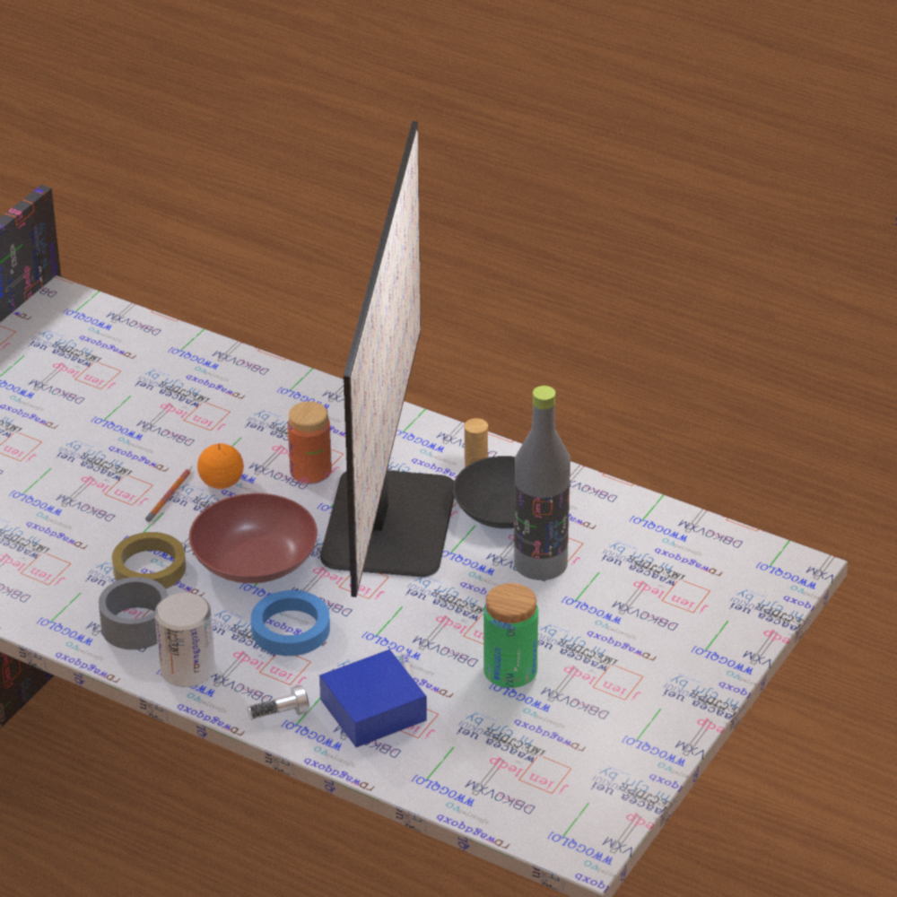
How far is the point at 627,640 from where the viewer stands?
12.950 ft

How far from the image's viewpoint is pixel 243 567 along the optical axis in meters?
4.062

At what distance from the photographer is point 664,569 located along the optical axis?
406.1 cm

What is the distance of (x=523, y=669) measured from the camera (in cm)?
385.0

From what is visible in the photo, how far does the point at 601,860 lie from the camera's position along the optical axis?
3.630 m

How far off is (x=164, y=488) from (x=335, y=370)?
152.0 cm

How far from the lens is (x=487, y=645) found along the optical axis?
12.604ft

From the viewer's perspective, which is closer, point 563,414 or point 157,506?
point 157,506

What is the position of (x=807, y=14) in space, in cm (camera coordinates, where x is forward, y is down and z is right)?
(675.8, -101.0, 83.6)

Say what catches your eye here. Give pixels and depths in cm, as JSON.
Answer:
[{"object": "jar", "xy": [309, 442], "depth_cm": 415.5}]

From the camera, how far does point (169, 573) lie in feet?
13.196

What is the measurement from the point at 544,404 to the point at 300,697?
0.507m

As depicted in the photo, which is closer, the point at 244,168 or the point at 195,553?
the point at 195,553

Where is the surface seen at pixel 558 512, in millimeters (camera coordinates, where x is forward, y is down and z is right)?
(3975, 88, 150)

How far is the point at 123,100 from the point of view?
648.2 cm

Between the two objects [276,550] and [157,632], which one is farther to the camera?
[276,550]

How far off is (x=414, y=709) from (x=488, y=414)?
1.836 m

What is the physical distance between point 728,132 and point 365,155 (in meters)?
0.799
